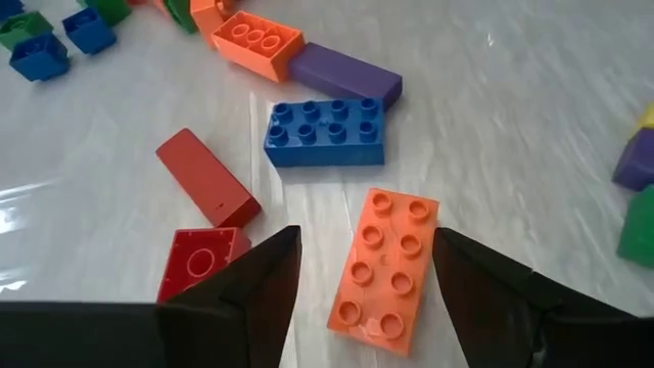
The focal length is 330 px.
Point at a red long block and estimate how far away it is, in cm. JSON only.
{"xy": [207, 191], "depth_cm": 17.5}
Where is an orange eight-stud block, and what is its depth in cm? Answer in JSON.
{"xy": [386, 261], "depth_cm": 13.1}
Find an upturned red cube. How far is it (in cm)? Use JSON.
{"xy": [201, 261], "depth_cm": 15.1}
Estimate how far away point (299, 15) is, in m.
0.267
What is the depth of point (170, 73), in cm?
26.1
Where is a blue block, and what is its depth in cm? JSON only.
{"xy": [327, 133], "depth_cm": 17.0}
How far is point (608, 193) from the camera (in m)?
0.149
